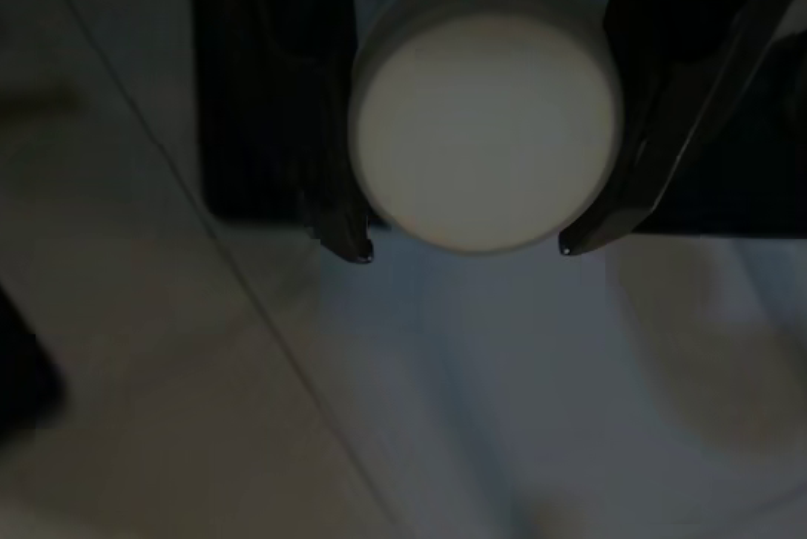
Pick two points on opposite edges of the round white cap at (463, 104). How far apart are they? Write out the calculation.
Physical size ≈ 3.2 cm
Edge pixels: (350, 104), (620, 104)
Apparent size = 620 - 350 = 270 px
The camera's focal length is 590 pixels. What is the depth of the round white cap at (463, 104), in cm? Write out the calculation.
Distance from the camera = focal length × physical size / apparent size = 590 × 3.2 / 270 = 7.0 cm
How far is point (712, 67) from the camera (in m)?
0.07
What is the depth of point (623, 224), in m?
0.09
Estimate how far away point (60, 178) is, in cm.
86.5
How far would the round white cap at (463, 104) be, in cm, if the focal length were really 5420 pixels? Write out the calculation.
Distance from the camera = focal length × physical size / apparent size = 5420 × 3.2 / 270 = 64.2 cm
